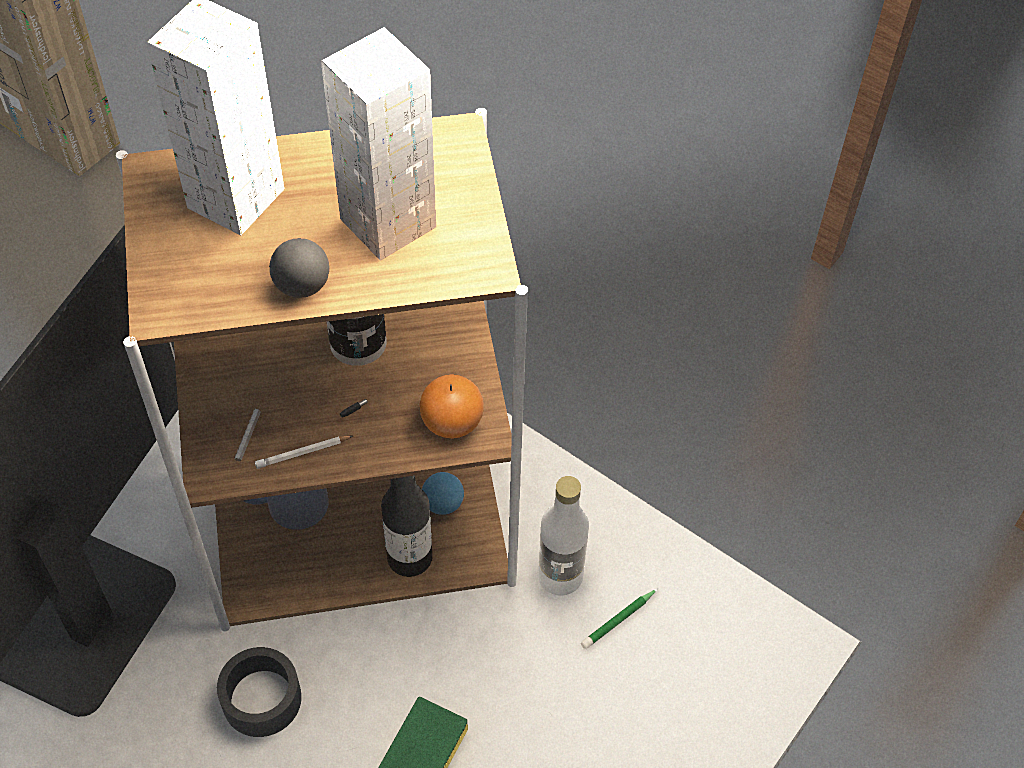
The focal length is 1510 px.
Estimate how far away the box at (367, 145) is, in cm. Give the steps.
True size ≈ 9.5 cm
Opposite edges: (332, 150), (432, 138)
Size in the image = √((432 − 332)² + (150 − 138)²) = 101 px
Depth = focal length × true size ÷ size in the image = 1510 × 9.5 ÷ 101 = 142.0 cm
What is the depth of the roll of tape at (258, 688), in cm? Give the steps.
True size ≈ 10.7 cm
Opposite edges: (245, 650), (273, 733)
Size in the image = √((273 − 245)² + (733 − 650)²) = 88 px
Depth = focal length × true size ÷ size in the image = 1510 × 10.7 ÷ 88 = 183.6 cm
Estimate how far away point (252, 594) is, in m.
1.95
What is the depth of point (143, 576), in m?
1.97
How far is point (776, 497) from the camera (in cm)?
300.0
